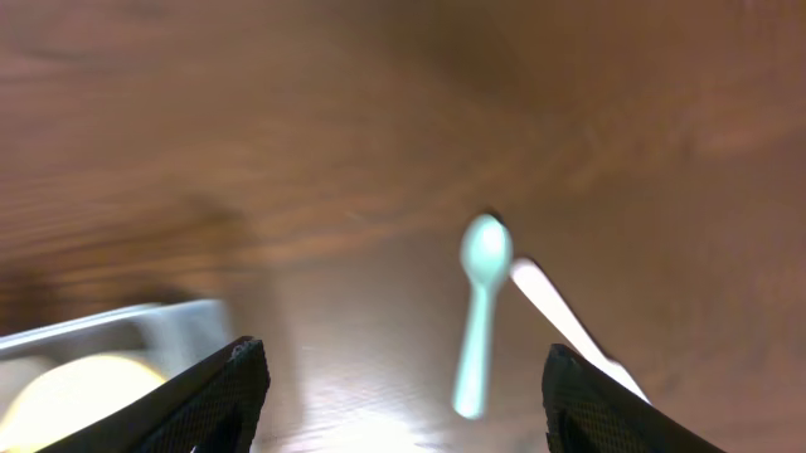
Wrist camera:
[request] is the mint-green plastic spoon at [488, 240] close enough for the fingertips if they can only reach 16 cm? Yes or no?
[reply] no
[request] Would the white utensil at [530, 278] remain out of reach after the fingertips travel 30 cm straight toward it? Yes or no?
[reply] no
